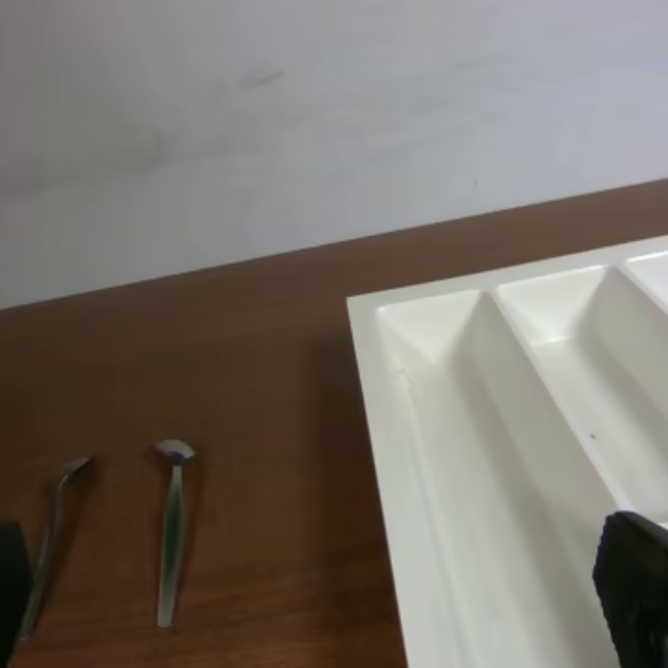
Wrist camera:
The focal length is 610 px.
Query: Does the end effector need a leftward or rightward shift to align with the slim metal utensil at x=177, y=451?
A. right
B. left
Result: B
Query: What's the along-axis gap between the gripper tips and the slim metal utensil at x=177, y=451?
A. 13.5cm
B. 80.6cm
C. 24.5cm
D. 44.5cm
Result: C
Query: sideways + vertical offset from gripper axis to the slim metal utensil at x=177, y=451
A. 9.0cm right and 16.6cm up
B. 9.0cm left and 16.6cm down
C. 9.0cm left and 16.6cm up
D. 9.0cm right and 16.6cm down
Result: B
